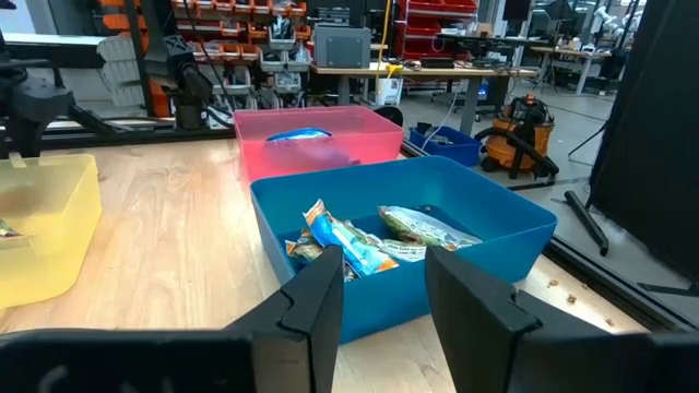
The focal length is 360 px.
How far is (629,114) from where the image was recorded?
175.3 centimetres

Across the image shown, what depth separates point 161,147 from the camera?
2.055ft

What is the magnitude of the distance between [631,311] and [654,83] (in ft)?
6.13

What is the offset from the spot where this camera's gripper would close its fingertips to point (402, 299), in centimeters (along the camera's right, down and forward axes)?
(2.8, 5.7, 15.3)

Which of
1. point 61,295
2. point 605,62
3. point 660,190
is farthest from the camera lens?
point 605,62

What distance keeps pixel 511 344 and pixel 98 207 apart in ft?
1.51

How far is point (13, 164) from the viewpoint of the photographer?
0.39 m

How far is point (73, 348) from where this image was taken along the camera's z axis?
3.4cm

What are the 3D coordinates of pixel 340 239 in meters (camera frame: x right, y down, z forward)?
(-0.009, 0.037, 0.311)

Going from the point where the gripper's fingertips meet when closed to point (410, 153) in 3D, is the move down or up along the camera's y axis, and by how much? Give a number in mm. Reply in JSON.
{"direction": "up", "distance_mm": 95}

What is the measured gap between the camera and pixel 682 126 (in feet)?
4.87

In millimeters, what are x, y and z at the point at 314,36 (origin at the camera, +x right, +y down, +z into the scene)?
(-187, -830, 1821)

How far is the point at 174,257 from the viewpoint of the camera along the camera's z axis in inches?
13.70

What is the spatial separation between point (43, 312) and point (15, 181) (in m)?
0.21

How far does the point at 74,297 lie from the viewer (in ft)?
0.96

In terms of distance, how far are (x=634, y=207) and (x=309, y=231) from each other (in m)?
1.98

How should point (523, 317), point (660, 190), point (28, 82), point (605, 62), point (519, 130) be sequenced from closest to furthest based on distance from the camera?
1. point (523, 317)
2. point (28, 82)
3. point (660, 190)
4. point (519, 130)
5. point (605, 62)

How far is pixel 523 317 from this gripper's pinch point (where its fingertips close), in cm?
5.1

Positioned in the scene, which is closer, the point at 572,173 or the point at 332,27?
the point at 332,27

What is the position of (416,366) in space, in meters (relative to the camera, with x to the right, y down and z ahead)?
(0.046, 0.118, 0.247)

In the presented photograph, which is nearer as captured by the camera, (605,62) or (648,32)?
(648,32)

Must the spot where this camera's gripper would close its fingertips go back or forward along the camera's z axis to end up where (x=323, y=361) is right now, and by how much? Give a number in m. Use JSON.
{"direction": "back", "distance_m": 0.040}

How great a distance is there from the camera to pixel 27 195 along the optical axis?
0.40 metres

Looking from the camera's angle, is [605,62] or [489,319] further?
[605,62]

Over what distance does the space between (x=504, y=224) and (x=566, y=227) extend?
5.770 feet

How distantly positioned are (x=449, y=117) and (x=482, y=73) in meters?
0.82

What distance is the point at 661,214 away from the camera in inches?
61.78
